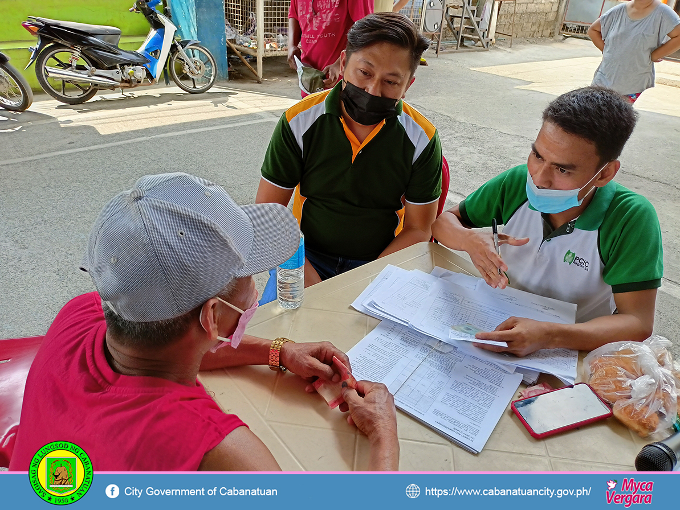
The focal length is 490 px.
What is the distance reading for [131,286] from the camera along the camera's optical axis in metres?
0.82

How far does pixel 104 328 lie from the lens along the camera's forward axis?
38.9 inches

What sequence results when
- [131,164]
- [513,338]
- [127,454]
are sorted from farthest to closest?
[131,164], [513,338], [127,454]

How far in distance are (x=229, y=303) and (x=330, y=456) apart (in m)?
0.37

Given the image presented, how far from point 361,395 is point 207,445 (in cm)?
39

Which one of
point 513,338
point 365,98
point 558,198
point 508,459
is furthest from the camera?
point 365,98

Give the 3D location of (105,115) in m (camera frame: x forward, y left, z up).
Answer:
(5.18, 2.47, 1.47)

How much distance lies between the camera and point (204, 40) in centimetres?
648

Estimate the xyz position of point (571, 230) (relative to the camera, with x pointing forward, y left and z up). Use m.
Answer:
(1.55, -0.73, 0.08)

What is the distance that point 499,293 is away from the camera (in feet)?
4.94

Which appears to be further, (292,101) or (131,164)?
(292,101)

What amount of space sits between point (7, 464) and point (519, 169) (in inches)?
66.2

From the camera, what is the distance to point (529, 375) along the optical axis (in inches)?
47.5

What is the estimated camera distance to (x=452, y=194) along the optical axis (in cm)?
398

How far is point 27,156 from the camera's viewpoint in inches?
165

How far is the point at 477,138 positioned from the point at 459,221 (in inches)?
145

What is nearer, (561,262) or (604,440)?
(604,440)

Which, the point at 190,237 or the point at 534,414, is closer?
the point at 190,237

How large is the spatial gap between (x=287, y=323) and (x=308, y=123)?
892 mm

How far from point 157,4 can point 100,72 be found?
49.7 inches

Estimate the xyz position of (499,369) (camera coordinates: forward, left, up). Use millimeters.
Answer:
(1214, -395, -284)

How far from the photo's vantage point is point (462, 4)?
985 cm

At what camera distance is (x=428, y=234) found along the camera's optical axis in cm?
205
